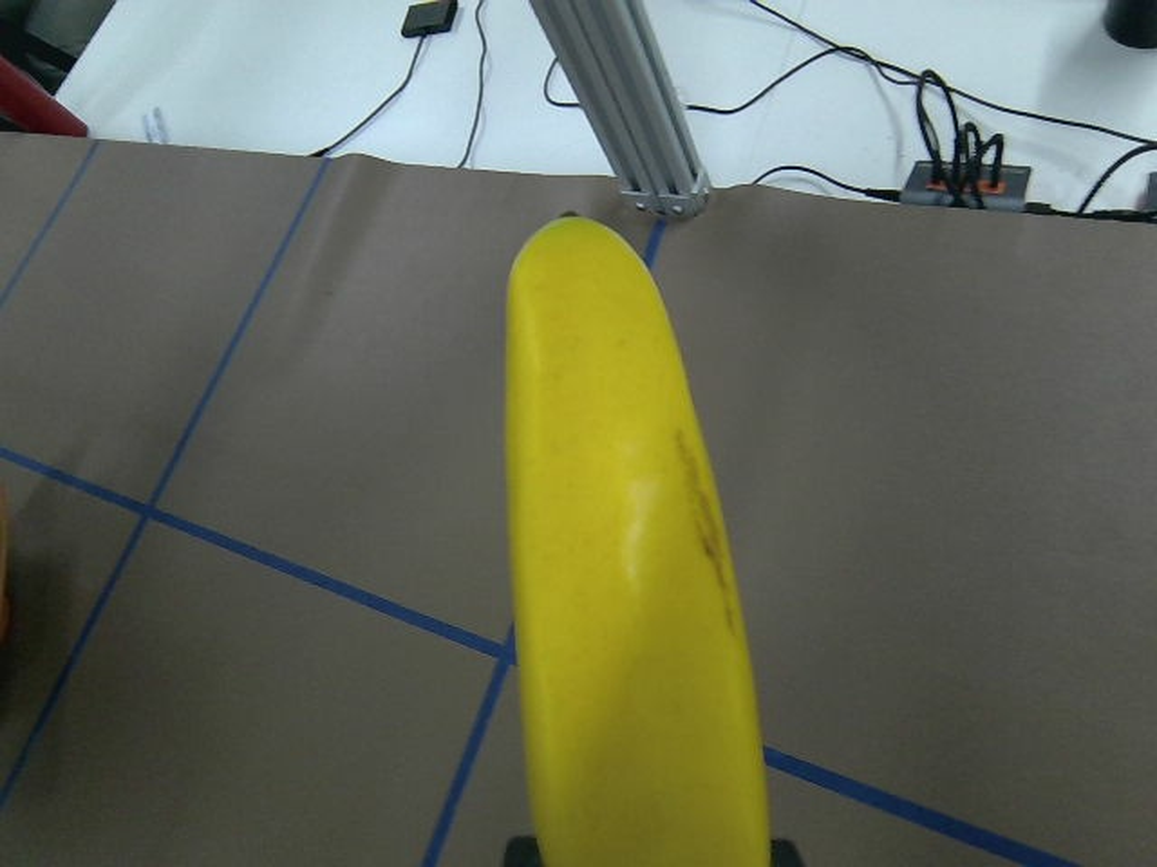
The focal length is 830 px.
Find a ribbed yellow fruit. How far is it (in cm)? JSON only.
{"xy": [640, 721], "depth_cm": 12.3}
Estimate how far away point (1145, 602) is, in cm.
46.9
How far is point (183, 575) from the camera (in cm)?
71.4
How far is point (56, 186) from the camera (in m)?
1.017
